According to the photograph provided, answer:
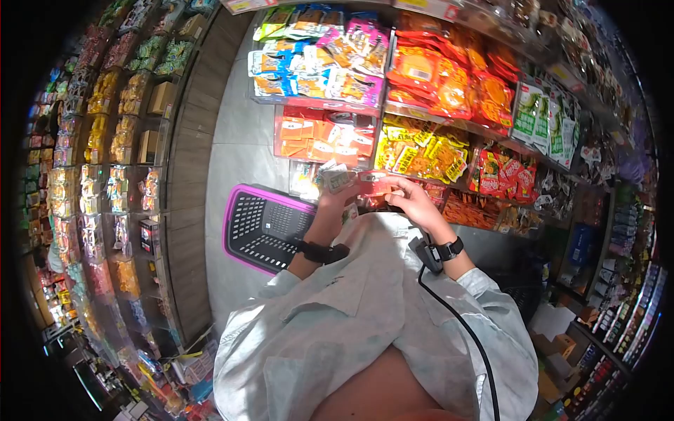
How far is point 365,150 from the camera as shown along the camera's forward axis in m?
0.612

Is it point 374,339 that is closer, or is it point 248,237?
point 374,339

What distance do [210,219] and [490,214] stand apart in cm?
192.9

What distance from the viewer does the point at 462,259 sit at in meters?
0.389

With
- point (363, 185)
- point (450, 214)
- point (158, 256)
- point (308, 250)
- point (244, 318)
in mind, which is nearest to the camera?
point (244, 318)

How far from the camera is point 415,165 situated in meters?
0.580

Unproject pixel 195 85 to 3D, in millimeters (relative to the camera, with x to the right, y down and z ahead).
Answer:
(-1054, -920, 1050)

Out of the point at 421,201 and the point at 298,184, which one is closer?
the point at 421,201

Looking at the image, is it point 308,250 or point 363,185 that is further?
point 363,185

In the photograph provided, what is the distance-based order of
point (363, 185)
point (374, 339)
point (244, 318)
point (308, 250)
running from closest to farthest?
point (374, 339)
point (244, 318)
point (308, 250)
point (363, 185)

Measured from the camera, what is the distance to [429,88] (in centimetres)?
32.4

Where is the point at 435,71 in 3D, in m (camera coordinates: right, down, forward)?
(0.171, -0.270, 0.311)

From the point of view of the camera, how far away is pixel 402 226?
1.754 feet

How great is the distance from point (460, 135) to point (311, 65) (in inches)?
18.59

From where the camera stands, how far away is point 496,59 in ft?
0.862

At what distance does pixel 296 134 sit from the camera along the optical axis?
596 millimetres

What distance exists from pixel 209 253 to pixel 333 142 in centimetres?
160.5

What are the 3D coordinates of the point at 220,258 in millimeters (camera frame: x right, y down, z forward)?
(-1052, 367, 1604)

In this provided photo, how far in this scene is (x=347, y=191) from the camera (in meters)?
0.462

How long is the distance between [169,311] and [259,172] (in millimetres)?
1280

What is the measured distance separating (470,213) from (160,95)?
178.8 cm

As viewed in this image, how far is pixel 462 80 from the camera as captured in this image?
1.083 feet

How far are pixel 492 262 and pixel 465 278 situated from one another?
52.66 inches
